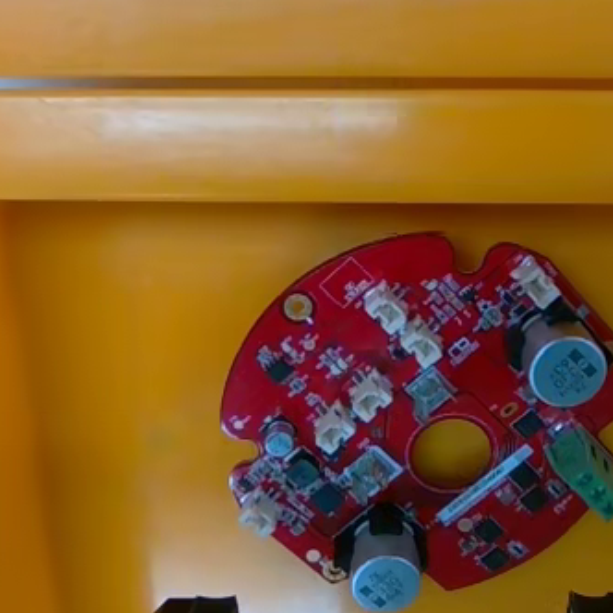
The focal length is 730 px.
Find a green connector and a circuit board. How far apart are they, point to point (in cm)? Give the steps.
Green connector: pixel (588, 468), depth ≈ 15.7 cm
Circuit board: pixel (335, 394), depth ≈ 16.3 cm
Gap across the image ≈ 5.8 cm
Depth gap = 16.3 − 15.7 = 0.6 cm
Distance = √(gap across the image² + depth gap²) = √(5.8² + 0.6²) = 5.8 cm
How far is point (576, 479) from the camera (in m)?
0.16
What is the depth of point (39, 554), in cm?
18.3
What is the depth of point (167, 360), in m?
0.17
